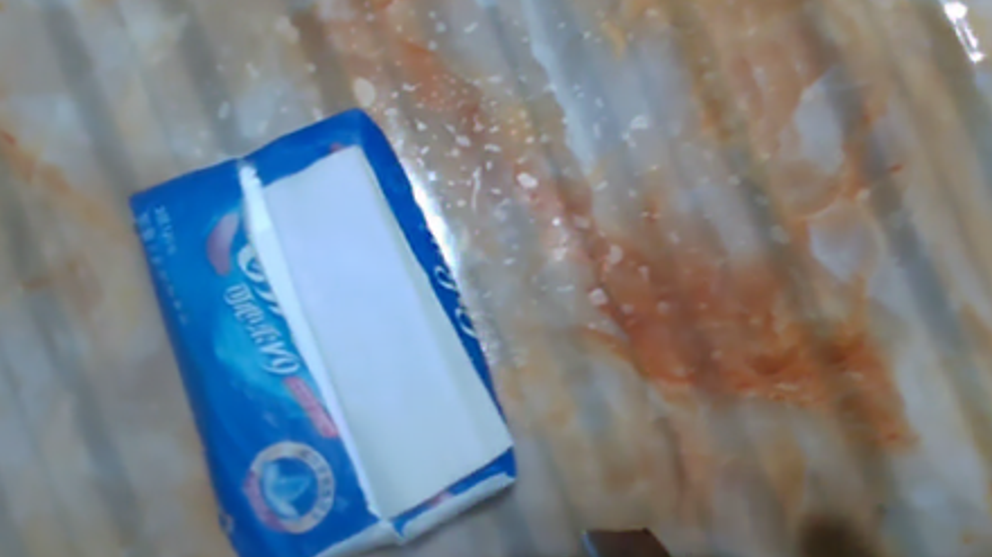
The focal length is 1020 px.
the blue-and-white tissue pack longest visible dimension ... 139 mm.
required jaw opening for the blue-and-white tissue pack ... 98 mm.
